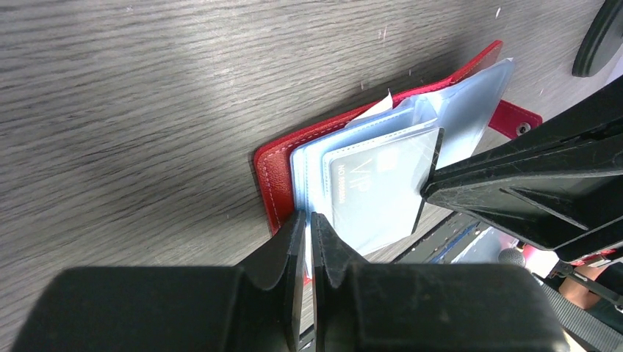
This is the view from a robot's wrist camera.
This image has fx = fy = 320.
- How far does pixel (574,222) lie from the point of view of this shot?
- Around 0.154 m
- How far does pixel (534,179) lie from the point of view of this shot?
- Around 0.147 m
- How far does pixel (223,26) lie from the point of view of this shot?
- Around 0.089 m
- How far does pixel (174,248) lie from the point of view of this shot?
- Around 0.116 m
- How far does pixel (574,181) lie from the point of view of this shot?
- Around 0.148 m
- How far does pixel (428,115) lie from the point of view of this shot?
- Around 0.146 m
